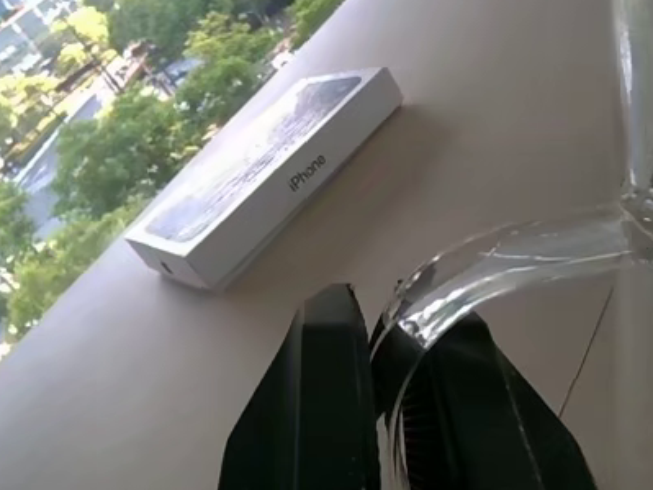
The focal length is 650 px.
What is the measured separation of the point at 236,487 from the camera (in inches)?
2.54

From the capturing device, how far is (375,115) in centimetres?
37.9

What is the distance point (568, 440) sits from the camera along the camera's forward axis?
2.69 inches

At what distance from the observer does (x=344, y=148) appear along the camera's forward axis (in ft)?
1.220

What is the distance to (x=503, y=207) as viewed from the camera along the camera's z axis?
24.6 centimetres

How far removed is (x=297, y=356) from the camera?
0.074 m

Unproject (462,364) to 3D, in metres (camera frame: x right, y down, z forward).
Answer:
(0.016, 0.014, 0.074)

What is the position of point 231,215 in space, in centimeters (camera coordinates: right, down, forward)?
(-4.8, -1.5, 34.3)

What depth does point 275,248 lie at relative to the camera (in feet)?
1.112

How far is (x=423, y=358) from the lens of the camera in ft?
0.247

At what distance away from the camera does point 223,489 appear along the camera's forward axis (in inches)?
2.57
